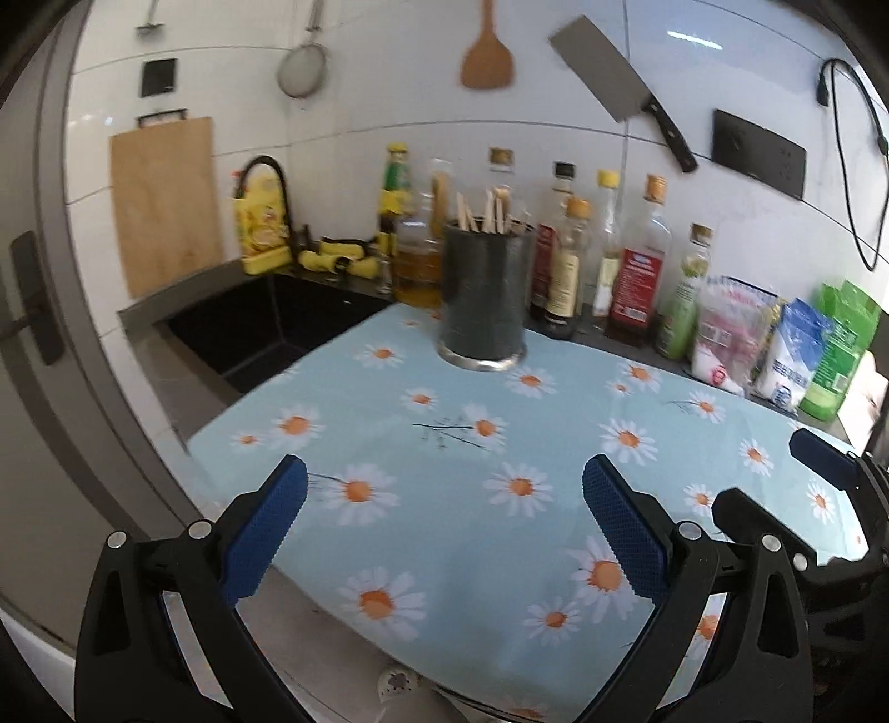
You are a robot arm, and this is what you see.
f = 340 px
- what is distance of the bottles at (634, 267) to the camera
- 41.9 centimeters.
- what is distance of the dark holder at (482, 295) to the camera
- 36.5 centimeters.
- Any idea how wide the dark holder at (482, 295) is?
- 9.6 centimeters.
